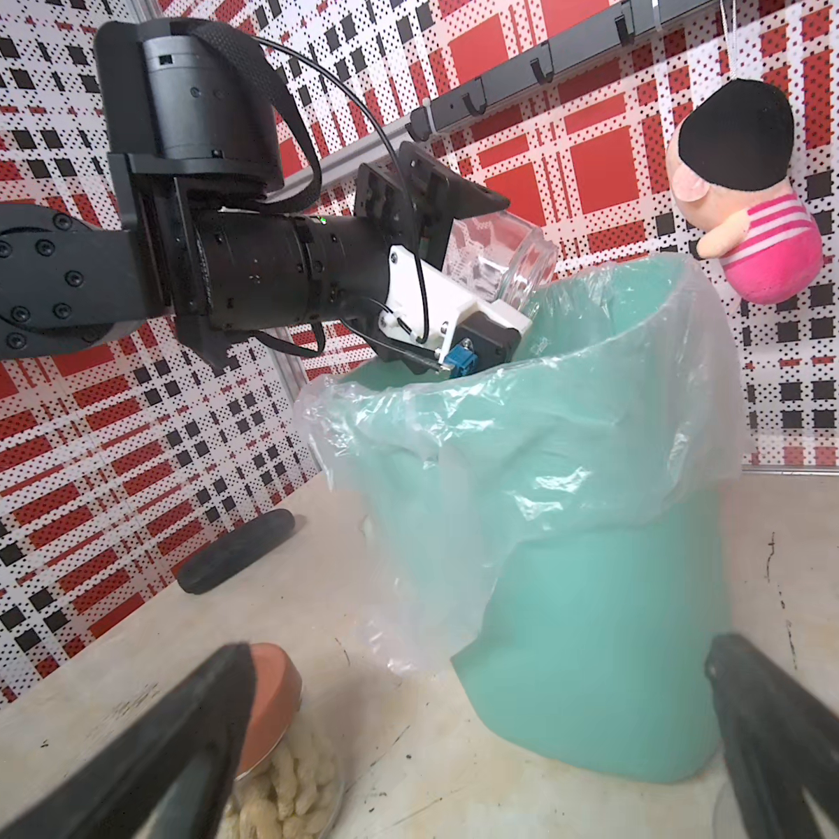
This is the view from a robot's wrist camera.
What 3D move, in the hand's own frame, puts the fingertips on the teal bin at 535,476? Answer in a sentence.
Move the gripper 1.0 inches to the right, 1.1 inches down and 4.4 inches forward.
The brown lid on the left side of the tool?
Yes
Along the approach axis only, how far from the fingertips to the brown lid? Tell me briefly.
Around 5.2 inches to go.
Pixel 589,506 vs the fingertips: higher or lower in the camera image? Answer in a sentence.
In the camera image, pixel 589,506 appears higher than the fingertips.
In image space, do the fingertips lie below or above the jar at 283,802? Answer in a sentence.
In the picture, the fingertips are above the jar at 283,802.
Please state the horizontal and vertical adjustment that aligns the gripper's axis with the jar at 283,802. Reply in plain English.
4.8 inches to the left and 9.6 inches down in the gripper's frame.
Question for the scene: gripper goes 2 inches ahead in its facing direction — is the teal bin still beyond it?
Yes
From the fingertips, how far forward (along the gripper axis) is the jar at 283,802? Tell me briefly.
Something like 3.8 inches.
